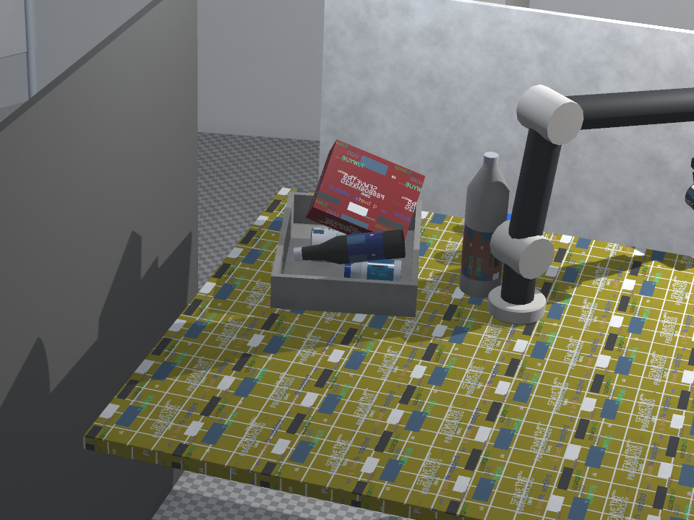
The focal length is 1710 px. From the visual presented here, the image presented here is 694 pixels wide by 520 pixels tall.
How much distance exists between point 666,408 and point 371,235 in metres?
0.722

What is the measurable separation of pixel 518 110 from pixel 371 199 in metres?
0.421

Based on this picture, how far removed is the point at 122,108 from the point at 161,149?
275 mm

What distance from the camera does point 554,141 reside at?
3.339 metres

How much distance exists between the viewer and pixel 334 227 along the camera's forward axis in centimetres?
364.9

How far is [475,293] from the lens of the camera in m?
3.600

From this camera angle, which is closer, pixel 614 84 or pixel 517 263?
pixel 517 263

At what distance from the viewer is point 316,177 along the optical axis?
5.984 meters

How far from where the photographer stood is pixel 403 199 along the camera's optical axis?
3.659m

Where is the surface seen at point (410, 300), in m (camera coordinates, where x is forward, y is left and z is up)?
(3.500, -0.130, -0.082)

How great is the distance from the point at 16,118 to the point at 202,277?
2228 millimetres

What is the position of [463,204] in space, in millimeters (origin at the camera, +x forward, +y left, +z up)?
(4288, -293, 141)

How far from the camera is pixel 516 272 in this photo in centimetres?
347.7

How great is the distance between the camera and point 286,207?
148.63 inches

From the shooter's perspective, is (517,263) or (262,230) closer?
(517,263)

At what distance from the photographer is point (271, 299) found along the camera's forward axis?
352.0cm

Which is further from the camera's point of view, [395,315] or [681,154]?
[681,154]
